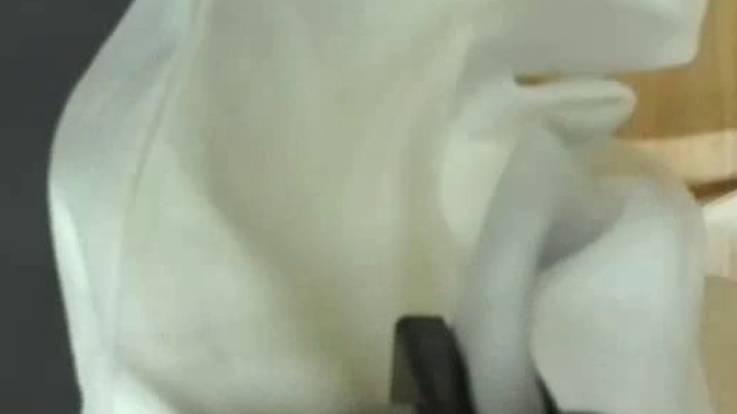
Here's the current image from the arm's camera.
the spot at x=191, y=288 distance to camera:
182 millimetres.
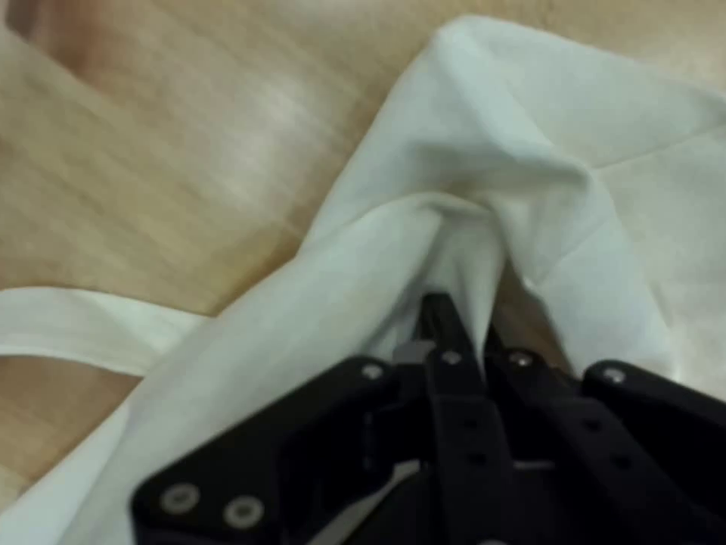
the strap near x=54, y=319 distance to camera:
170 millimetres.
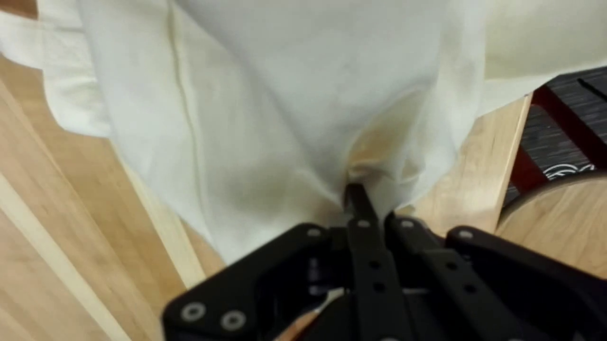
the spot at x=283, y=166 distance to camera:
169 millimetres.
